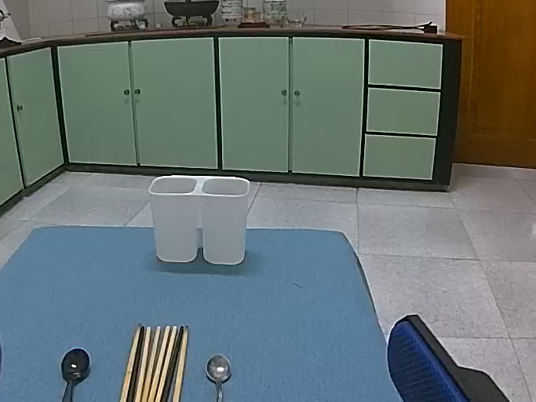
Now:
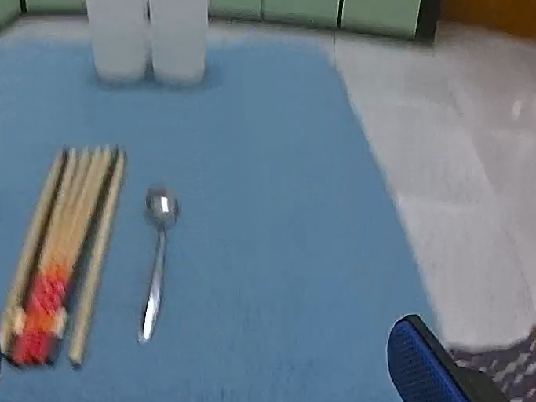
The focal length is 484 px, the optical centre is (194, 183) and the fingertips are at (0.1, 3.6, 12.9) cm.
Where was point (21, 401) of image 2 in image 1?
out of view
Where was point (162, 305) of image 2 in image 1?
out of view
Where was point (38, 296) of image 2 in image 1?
out of view
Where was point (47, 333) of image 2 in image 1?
out of view
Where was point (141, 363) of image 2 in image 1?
out of view
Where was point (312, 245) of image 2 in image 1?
[328, 394]
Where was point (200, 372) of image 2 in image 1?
out of view
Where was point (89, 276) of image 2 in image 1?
out of view
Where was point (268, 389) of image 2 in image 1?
out of view
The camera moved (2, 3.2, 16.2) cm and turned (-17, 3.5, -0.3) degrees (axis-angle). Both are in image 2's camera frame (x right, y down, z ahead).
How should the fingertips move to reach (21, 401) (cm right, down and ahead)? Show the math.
In image 1: out of view, so can't triangulate
Depth by eye ≈ 26.4 cm
Right of the camera ≈ -10.7 cm
Down from the camera ≈ 13.5 cm
Offset = (right, down, depth) - fingertips = (-10.7, 13.5, 26.4) - (0.1, 3.6, 12.9) = (-10.8, 9.9, 13.5) cm
Would closing now pinch that exact spot? no
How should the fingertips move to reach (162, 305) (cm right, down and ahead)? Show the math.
In image 1: out of view, so can't triangulate
Depth by eye ≈ 32.8 cm
Right of the camera ≈ -2.2 cm
Down from the camera ≈ 8.5 cm
Offset = (right, down, depth) - fingertips = (-2.2, 8.5, 32.8) - (0.1, 3.6, 12.9) = (-2.3, 4.9, 19.9) cm
Would closing now pinch that exact spot? no
